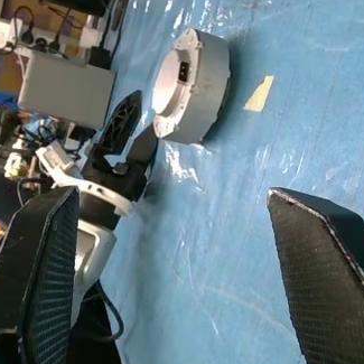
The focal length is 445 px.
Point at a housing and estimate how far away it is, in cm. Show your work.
Location: (189, 86)
Opposite edges: (175, 141), (206, 32)
Size in pixels = sqrt((206 - 175)^2 + (141 - 32)^2) = 113 px
Real size: about 8.6 cm
Distance = focal length * real size / size in pixels = 445 * 8.6 / 113 = 33.9 cm
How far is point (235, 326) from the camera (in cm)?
27.1
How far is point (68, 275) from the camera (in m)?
0.086
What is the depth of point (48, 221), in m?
0.080
